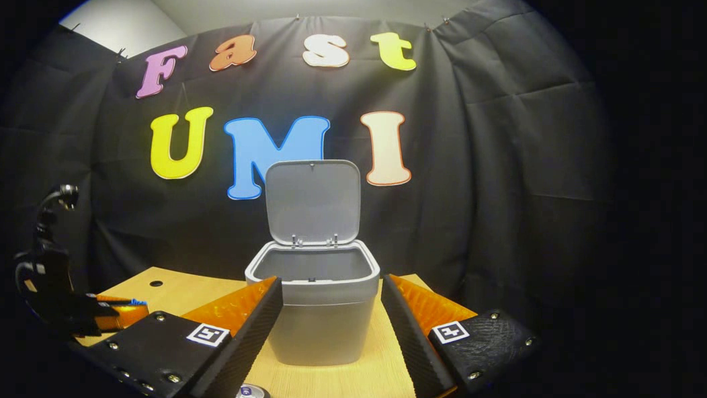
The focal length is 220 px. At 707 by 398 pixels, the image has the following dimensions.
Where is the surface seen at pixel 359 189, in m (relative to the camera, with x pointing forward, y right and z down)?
(0.444, 0.012, -0.023)

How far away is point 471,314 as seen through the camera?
8.7 centimetres

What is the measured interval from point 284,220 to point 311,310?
224mm

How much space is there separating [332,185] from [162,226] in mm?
698

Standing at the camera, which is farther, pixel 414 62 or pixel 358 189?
pixel 414 62

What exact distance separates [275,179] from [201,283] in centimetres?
55.0

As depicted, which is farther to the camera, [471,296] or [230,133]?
[471,296]

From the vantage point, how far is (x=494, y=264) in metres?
0.644

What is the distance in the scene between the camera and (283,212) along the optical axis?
0.421 meters

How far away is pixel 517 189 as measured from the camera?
1.906ft

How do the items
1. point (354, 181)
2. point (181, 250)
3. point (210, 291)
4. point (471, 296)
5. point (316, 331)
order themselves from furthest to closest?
point (471, 296) > point (181, 250) > point (210, 291) > point (354, 181) > point (316, 331)

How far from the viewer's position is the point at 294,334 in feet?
0.895

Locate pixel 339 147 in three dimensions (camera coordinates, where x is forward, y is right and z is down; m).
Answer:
(0.680, -0.046, -0.191)

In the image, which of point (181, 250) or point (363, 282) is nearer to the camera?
point (363, 282)

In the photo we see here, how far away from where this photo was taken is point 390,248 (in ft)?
2.447

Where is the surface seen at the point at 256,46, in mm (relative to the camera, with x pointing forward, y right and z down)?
(586, -380, -707)

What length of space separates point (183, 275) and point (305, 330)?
62.7cm

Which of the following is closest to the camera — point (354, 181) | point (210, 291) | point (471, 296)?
point (354, 181)

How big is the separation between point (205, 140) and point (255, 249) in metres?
0.461

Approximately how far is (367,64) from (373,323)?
3.297 feet

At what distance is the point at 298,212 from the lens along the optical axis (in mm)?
428

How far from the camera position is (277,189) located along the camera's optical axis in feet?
1.335

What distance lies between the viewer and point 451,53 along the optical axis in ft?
2.337
